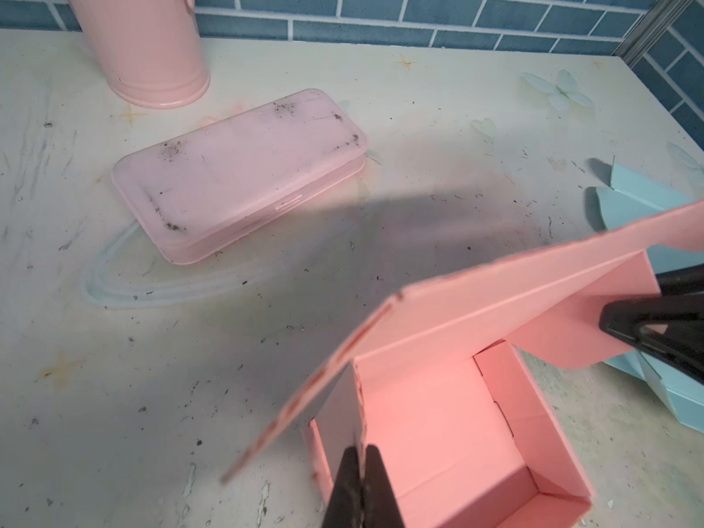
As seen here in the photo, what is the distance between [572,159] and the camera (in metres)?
0.397

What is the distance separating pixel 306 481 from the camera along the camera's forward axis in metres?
0.183

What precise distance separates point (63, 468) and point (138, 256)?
0.440 feet

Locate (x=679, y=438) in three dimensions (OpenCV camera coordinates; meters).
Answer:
(0.288, 0.142, 0.241)

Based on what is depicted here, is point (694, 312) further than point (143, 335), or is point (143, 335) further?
point (143, 335)

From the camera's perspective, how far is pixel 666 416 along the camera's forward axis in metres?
0.249

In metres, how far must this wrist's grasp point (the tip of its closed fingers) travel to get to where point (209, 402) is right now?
0.146

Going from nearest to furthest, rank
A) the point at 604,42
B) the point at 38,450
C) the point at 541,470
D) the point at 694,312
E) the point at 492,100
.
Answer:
the point at 694,312 < the point at 38,450 < the point at 541,470 < the point at 492,100 < the point at 604,42

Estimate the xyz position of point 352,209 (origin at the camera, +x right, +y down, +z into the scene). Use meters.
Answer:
(0.000, -0.048, 0.292)

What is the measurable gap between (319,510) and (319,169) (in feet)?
0.788

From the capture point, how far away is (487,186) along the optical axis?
342 mm

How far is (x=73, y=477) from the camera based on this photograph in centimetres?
16.6

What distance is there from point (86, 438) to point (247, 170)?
199 millimetres

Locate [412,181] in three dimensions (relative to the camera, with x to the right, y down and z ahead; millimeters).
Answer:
(65, -81, 323)

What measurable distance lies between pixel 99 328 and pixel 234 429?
0.377 feet

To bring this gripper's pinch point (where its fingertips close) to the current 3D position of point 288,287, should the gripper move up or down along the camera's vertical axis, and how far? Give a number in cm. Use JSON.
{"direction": "up", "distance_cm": 3.9}

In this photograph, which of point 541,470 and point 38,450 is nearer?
point 38,450

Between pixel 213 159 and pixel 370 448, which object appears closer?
pixel 370 448

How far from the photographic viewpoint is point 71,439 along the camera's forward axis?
0.174 m

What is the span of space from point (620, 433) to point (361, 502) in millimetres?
291

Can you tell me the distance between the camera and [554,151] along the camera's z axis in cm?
39.8

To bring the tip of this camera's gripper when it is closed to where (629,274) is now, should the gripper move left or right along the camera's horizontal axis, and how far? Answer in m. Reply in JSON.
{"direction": "right", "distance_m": 0.129}

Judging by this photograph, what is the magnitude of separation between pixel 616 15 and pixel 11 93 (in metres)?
0.852

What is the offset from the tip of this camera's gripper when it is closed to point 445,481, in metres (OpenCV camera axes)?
(0.063, 0.082, 0.103)

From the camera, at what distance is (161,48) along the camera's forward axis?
0.893ft

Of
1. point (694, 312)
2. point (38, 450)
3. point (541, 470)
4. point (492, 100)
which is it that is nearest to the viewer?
point (694, 312)

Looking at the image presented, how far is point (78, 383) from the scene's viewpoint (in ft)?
0.619
